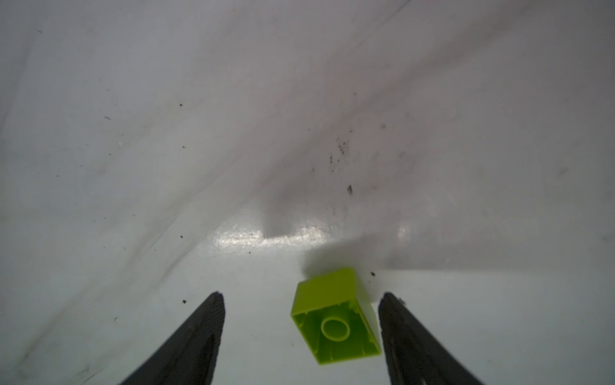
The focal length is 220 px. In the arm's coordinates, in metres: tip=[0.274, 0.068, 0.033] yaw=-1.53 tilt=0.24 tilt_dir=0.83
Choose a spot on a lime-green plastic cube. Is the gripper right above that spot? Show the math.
Lime-green plastic cube: pixel (334, 316)
Going straight down, the gripper lands at: (304, 296)
Offset right in the image ~ 0.015 m
Offset up in the image ~ -0.005 m
Image right, in the arm's axes = (cos(yaw), sin(yaw)) = (cos(-1.53), sin(-1.53)) = (0.041, -0.999)
Image up, in the arm's axes = (-sin(yaw), cos(yaw)) = (0.999, 0.041)
Move = offset right * image right + offset up * image up = 0.015 * (0.041, -0.999) + (-0.005) * (0.999, 0.041) = (-0.004, -0.015) m
New position = tip + move = (0.274, 0.068) + (-0.004, -0.015) = (0.270, 0.053) m
Distance to move = sqrt((-0.004)**2 + (-0.015)**2) = 0.016 m
Lined up (within 0.02 m)? 0.016 < 0.02, so yes
